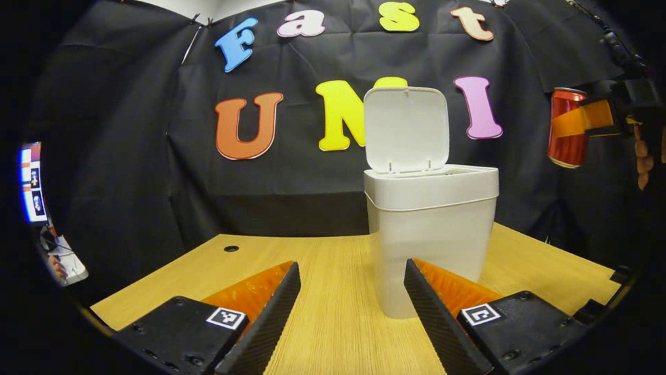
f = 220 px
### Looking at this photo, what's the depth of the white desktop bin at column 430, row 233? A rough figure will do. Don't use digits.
Twenty-six centimetres.

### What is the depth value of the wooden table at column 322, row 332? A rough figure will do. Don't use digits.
Twenty-eight centimetres.

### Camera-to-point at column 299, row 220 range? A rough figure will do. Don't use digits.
Seventy-eight centimetres.

